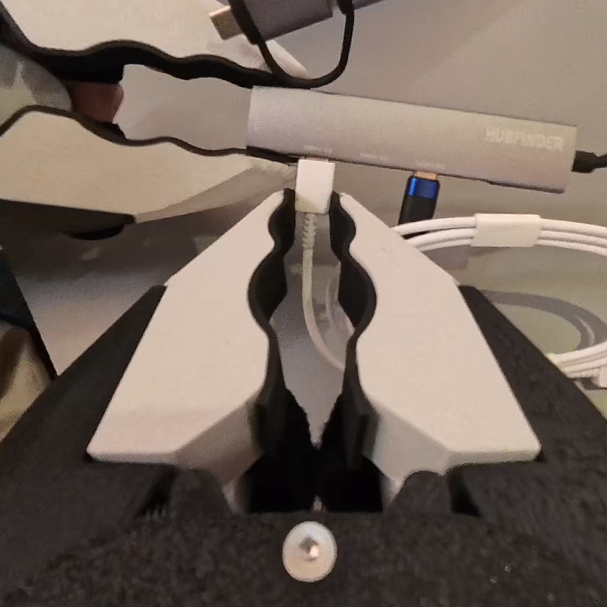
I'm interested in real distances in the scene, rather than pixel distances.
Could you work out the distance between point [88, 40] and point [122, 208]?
Estimated: 4.8 cm.

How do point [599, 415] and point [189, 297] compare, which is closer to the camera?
That would be point [599, 415].

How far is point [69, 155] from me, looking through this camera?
Maybe 12.5 cm.

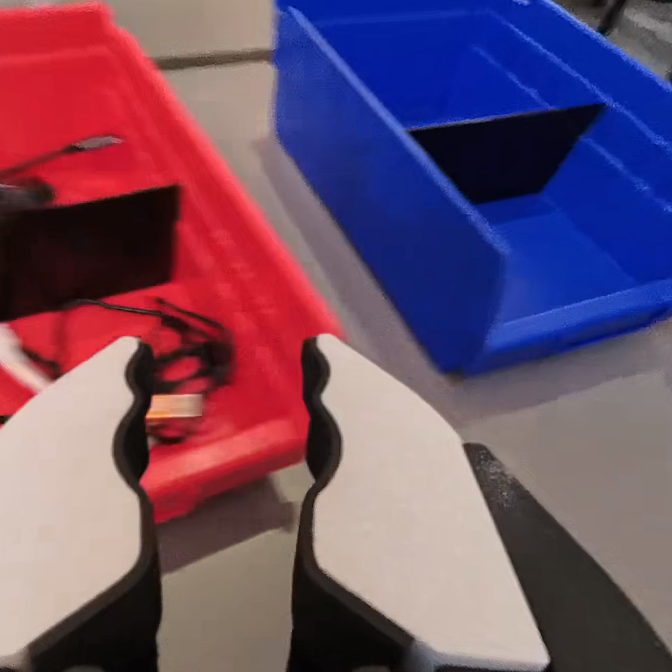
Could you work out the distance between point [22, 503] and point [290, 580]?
Estimated: 20.0 cm.

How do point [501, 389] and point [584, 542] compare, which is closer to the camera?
That would be point [584, 542].

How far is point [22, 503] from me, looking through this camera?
Maybe 7.2 cm.

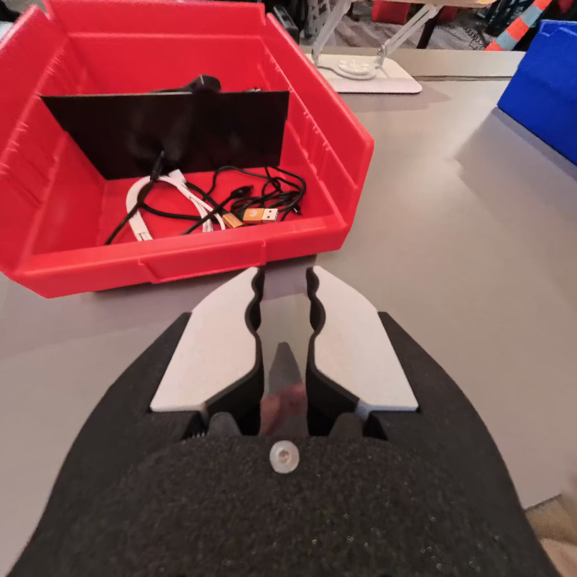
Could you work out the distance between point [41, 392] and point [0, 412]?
Estimated: 2.0 cm.

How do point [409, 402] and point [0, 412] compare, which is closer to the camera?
That would be point [409, 402].

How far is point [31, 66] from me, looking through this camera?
Maybe 18.3 cm.

